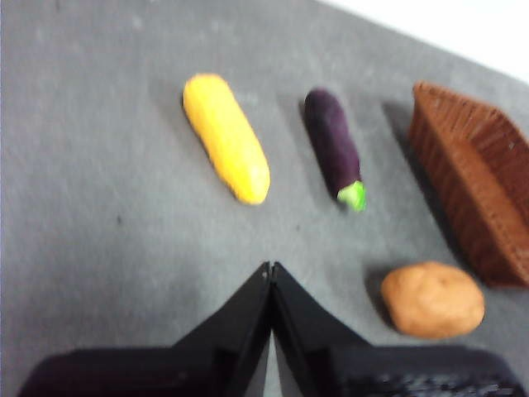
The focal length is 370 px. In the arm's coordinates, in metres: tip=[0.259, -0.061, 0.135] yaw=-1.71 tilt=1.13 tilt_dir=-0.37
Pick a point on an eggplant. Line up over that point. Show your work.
Eggplant: pixel (331, 143)
Where the gripper would land: (179, 376)
Error right in the image ≈ 0.113 m
Error up in the image ≈ 0.226 m
Image right, in the arm's axes = (cos(yaw), sin(yaw)) = (cos(-1.71), sin(-1.71)) = (-0.139, -0.990)
Image up, in the arm's axes = (-sin(yaw), cos(yaw)) = (0.990, -0.139)
Move = error right × image right + error up × image up = 0.113 × (-0.139, -0.990) + 0.226 × (0.990, -0.139) = (0.208, -0.143) m
Goal = tip + move = (0.259, -0.061) + (0.208, -0.143) = (0.467, -0.204) m
Distance to move = √(0.208² + (-0.143)²) = 0.252 m
Lined up before moving (within 0.02 m)? 0.252 ≥ 0.02, so no
